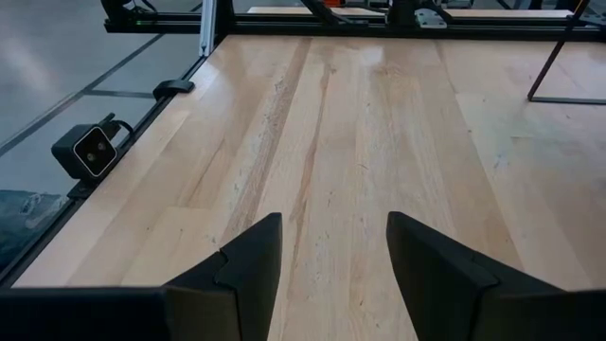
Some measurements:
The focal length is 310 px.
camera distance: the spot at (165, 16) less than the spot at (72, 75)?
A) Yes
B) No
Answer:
A
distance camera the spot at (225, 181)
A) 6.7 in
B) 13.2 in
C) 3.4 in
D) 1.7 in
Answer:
B
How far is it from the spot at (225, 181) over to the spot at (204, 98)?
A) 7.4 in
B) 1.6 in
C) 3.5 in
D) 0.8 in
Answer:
A
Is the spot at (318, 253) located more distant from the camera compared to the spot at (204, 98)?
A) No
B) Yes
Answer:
A
